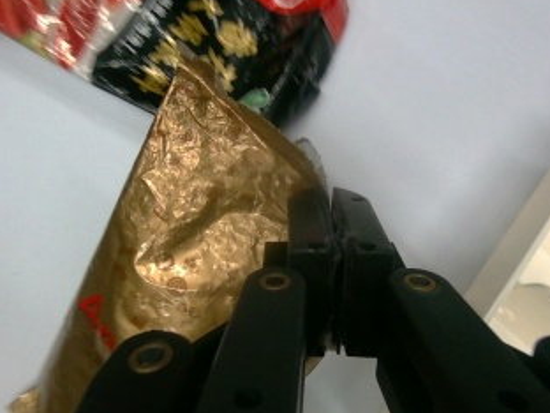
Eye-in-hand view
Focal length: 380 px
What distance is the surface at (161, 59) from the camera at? 212 mm
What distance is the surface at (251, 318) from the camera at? 63 mm
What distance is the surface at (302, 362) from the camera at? 55 mm
